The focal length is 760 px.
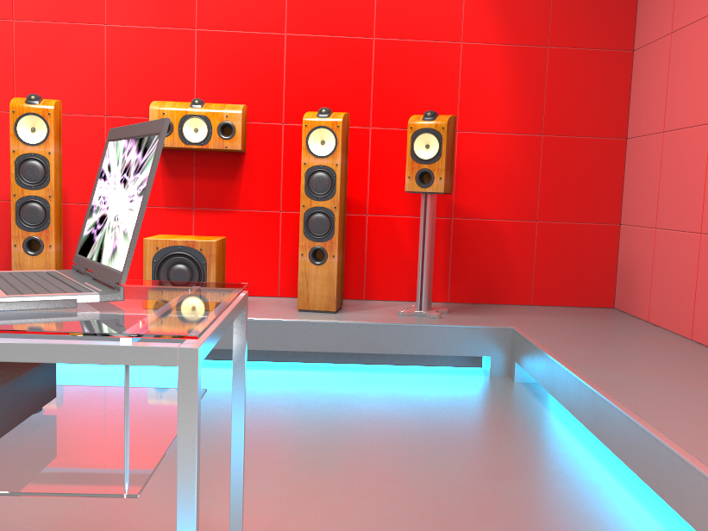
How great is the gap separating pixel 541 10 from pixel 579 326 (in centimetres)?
184

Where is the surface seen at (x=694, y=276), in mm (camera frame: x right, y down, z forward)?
(1592, 51, 3541)

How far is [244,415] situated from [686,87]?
3104 mm

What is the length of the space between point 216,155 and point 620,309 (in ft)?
8.21

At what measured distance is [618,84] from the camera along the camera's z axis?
4415 mm

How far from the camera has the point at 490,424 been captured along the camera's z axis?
295cm

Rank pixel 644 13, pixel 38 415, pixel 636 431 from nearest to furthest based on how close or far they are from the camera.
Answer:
pixel 38 415 < pixel 636 431 < pixel 644 13

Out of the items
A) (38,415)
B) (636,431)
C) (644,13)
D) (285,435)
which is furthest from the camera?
(644,13)

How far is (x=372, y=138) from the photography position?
4.41 meters

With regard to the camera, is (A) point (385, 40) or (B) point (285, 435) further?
(A) point (385, 40)

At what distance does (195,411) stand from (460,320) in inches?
119

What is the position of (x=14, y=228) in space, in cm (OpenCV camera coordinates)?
(-169, -18, 385)

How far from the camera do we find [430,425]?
2.92 meters

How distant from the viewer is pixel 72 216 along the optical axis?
4408 millimetres

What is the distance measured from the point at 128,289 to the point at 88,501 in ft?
3.39

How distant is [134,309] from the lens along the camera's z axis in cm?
113

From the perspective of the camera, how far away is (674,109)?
3828 millimetres

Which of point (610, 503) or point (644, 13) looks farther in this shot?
point (644, 13)

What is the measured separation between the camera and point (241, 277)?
14.7 feet

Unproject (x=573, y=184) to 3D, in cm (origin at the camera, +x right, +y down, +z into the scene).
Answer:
(129, -48, 446)

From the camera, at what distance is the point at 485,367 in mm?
3864

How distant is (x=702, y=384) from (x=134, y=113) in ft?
10.7

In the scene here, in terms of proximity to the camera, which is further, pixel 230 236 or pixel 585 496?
pixel 230 236
